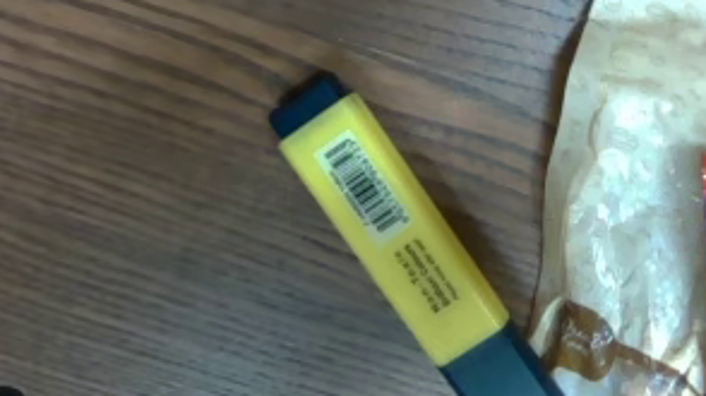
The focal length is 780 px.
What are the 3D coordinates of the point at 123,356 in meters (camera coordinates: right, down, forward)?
(-0.067, 0.047, 0.246)

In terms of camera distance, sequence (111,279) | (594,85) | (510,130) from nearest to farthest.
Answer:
1. (594,85)
2. (510,130)
3. (111,279)

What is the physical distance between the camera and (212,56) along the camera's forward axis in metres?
0.219

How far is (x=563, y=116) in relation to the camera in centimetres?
19.9

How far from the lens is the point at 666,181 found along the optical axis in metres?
0.190

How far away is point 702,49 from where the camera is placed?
0.193 metres

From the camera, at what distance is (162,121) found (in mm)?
226

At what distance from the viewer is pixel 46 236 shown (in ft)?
0.782

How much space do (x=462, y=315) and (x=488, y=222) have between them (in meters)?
0.030

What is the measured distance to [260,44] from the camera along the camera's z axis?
0.217 meters

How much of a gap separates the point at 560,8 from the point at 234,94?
93mm

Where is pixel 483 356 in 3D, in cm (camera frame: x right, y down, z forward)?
(3.6, 4.3, 21.0)

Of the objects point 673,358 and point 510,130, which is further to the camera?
point 510,130

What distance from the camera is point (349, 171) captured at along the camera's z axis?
206 mm

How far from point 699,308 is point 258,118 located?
0.129 metres

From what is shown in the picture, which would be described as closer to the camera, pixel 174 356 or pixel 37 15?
pixel 37 15

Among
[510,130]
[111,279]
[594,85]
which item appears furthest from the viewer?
[111,279]

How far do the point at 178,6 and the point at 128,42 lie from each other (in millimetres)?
17

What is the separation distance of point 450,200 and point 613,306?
54 mm

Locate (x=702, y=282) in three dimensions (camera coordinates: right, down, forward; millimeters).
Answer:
(89, 22, 189)

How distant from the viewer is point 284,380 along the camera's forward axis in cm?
24.2

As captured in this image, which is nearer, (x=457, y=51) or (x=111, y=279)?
(x=457, y=51)
